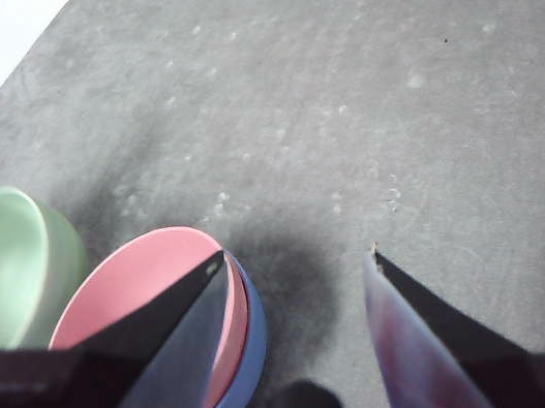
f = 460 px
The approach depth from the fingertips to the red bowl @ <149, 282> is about 21.0 centimeters.
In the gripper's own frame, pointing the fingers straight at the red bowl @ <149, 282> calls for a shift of 11.8 centimeters to the left and 14.4 centimeters down.
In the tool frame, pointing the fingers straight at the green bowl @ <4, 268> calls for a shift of 27.5 centimeters to the left and 17.2 centimeters down.
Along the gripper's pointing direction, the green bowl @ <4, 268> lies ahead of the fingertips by 27.5 centimeters.
